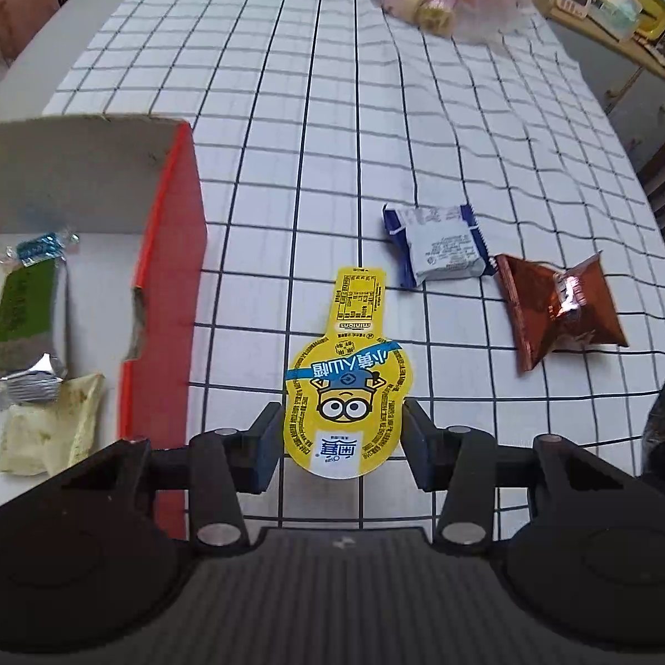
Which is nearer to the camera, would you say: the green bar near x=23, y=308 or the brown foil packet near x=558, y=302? green bar
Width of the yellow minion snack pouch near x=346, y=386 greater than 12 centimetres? no
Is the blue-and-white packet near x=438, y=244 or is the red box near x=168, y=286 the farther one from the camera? blue-and-white packet
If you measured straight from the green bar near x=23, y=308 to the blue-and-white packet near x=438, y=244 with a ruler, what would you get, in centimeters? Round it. 27
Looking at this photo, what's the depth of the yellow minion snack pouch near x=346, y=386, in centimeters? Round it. 15
